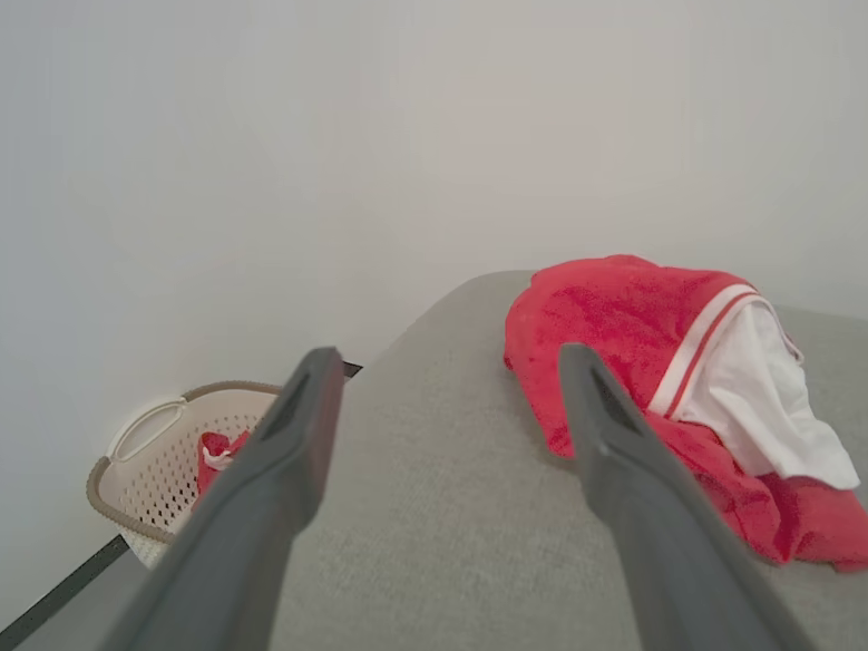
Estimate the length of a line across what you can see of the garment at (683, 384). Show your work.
Real size ≈ 20.6 cm
Edges: (515, 300), (856, 470)
Size in pixels = √((856 − 515)² + (470 − 300)²) = 381 px
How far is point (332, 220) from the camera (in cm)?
86.8
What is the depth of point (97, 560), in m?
0.712
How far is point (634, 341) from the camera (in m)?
0.332
